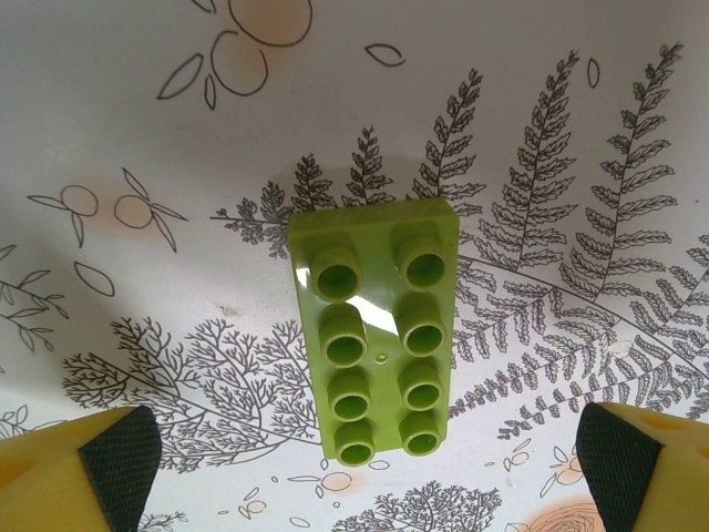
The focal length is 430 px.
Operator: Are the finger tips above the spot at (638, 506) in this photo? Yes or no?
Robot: yes
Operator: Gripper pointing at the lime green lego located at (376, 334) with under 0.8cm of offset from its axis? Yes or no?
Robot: no
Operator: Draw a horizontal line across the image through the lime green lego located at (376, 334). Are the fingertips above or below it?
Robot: below
